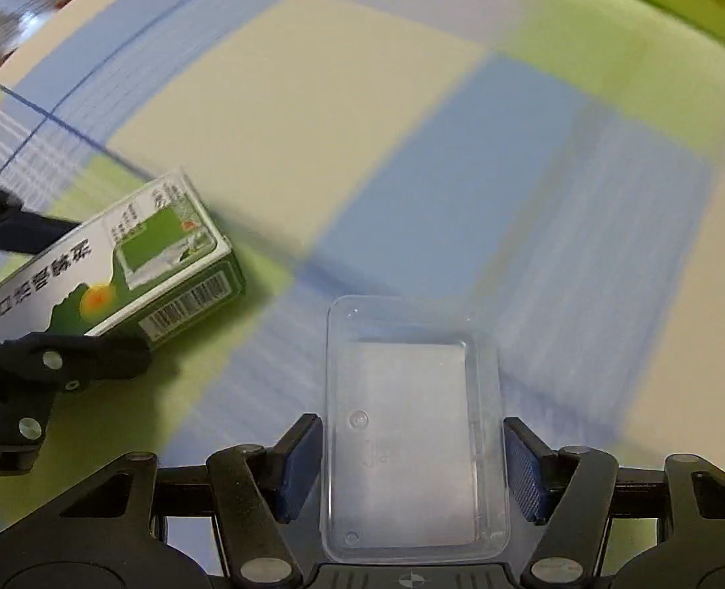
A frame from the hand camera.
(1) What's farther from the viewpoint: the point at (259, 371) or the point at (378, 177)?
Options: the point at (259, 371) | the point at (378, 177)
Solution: the point at (378, 177)
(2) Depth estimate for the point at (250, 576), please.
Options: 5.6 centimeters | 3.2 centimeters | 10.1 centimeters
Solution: 5.6 centimeters
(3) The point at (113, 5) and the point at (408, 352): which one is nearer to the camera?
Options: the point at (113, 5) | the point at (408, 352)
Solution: the point at (408, 352)
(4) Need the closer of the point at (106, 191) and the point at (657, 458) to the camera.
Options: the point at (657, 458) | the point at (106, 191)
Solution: the point at (657, 458)
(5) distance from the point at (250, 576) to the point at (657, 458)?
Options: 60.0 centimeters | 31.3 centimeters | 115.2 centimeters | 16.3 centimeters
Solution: 16.3 centimeters
